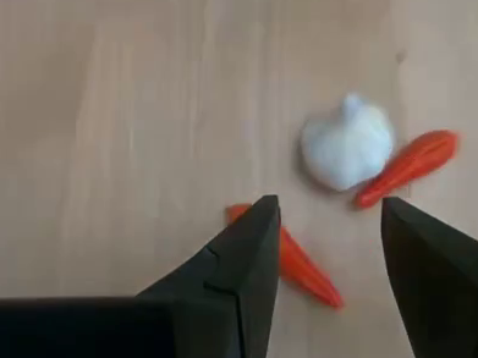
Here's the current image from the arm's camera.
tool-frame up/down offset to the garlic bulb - 0.004 meters up.
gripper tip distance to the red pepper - 0.048 meters.
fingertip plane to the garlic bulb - 0.042 meters.
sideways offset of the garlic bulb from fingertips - 0.009 meters right.
